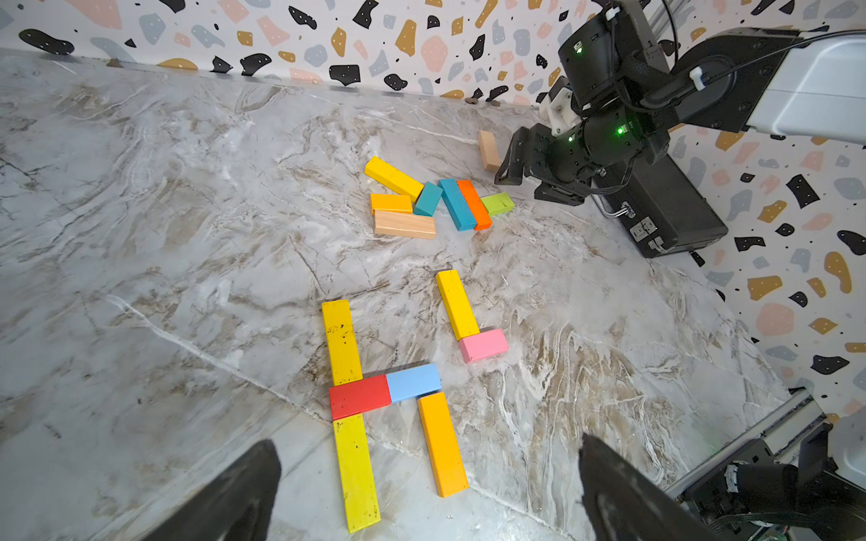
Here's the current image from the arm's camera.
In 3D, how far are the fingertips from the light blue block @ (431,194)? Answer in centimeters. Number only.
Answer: 41.8
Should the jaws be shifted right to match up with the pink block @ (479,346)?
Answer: yes
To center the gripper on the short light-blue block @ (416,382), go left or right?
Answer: left
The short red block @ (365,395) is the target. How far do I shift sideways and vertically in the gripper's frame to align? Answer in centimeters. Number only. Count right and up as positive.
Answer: [-6.4, -15.4]
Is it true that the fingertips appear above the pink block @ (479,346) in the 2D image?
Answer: no
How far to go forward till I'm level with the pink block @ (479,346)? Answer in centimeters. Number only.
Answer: 24.3
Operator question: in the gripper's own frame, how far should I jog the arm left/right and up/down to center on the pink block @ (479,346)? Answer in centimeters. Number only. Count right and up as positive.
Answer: [6.6, -15.2]
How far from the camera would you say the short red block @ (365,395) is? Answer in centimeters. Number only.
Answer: 31.6
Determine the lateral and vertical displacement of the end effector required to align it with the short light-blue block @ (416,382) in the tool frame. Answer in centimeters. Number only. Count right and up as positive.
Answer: [-1.2, -15.8]
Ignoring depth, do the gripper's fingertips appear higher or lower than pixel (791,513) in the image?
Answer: higher
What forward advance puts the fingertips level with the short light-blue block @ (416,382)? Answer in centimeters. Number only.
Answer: 19.2
